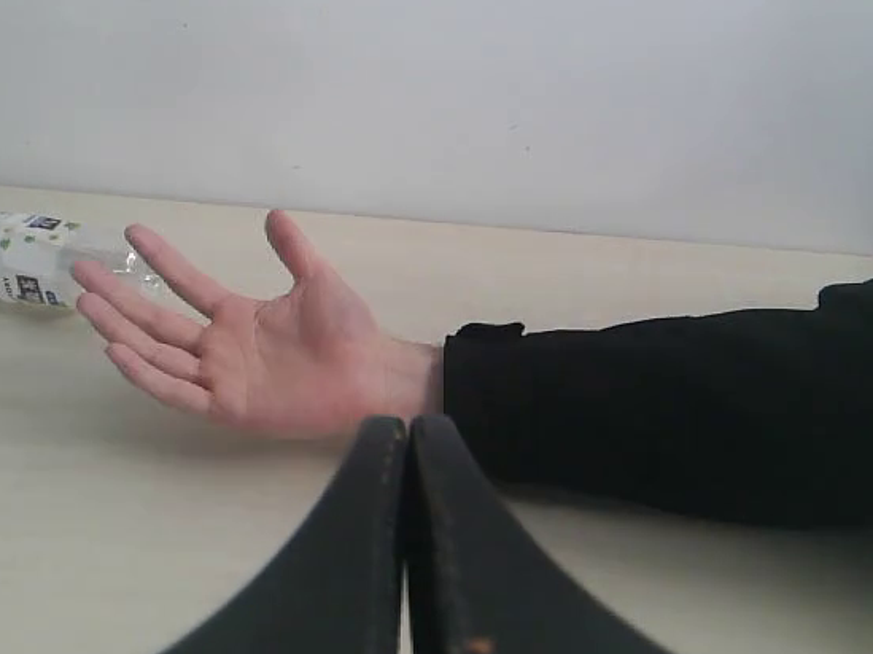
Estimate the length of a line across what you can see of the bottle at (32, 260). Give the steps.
True span ≈ 6.5 cm
Opposite edges: (28, 305), (37, 214)
Apparent span = √((37 − 28)² + (305 − 214)²) = 91 px
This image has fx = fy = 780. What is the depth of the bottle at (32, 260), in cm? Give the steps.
Distance from the camera = focal length × true span / apparent span = 780 × 6.5 / 91 = 55.7 cm
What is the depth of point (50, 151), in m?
0.73
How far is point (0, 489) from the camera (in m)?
0.43
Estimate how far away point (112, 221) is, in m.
0.69
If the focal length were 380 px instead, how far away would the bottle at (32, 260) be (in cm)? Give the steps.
Distance from the camera = focal length × true span / apparent span = 380 × 6.5 / 91 = 27.1 cm
